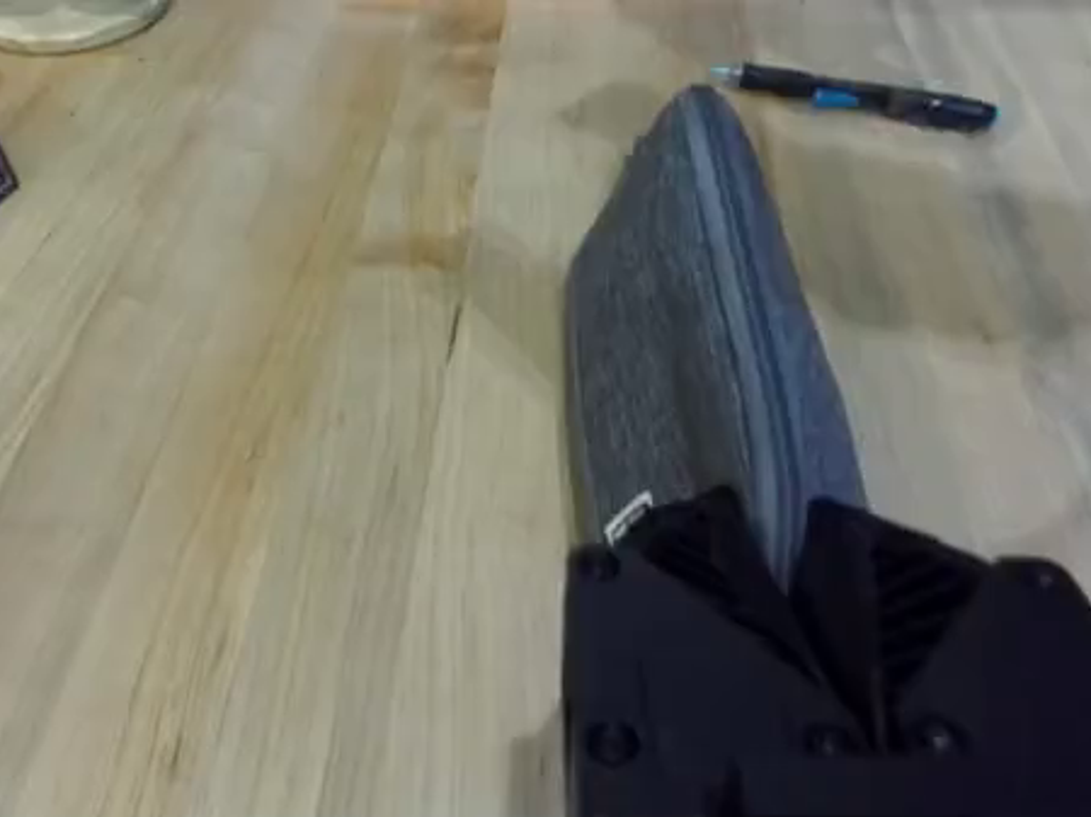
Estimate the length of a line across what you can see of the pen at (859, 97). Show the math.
Actual size ≈ 14.1 cm
Edge pixels: (713, 75), (995, 119)
Size in the image = √((995 - 713)² + (119 - 75)²) = 285 px
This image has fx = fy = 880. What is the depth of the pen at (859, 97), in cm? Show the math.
Distance from the camera = focal length × actual size / size in the image = 880 × 14.1 / 285 = 43.5 cm
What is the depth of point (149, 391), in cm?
31.3
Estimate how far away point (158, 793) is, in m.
0.230
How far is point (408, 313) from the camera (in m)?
0.343
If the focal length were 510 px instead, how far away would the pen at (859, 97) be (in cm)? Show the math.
Distance from the camera = focal length × actual size / size in the image = 510 × 14.1 / 285 = 25.2 cm
